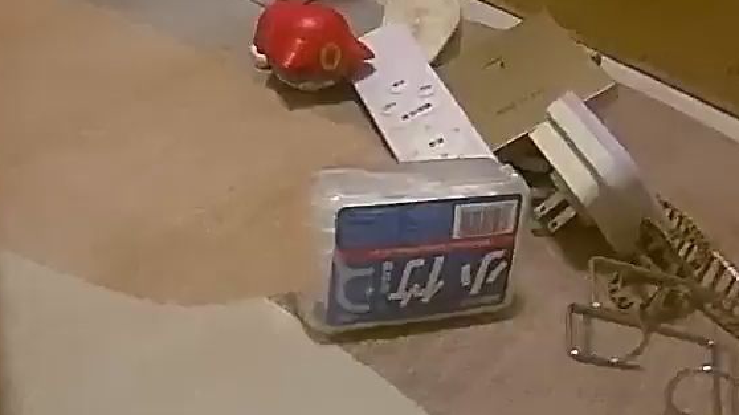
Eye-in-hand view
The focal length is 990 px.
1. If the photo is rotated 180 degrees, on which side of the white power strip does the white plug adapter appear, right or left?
left
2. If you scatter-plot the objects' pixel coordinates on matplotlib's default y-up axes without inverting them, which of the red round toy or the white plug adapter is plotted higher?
the white plug adapter
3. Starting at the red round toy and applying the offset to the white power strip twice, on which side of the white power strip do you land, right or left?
right
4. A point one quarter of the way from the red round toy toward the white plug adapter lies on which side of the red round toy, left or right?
right
